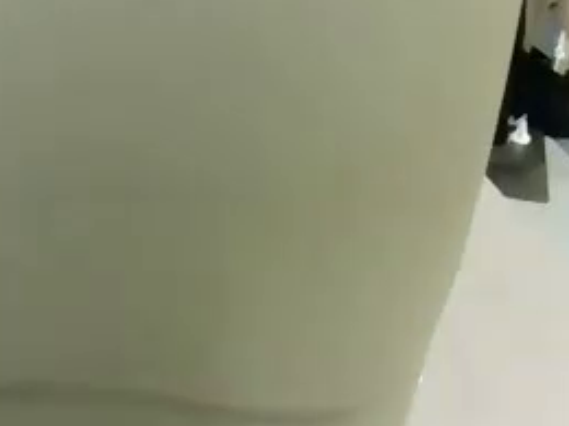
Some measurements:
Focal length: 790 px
Which one is less deep in the scene, the spot at (x=530, y=125) or the spot at (x=451, y=372)?
the spot at (x=451, y=372)
By how much does the camera's distance to the spot at (x=486, y=223) exceed its distance to the spot at (x=524, y=379)? Give it in centimeters.
12.3 centimetres
Find the depth of the spot at (x=434, y=403). Give it in centimeters.
46.5 centimetres
Checking: how far is the spot at (x=530, y=125) from the spot at (x=451, y=372)? Give it in centimeters.
198.2 centimetres
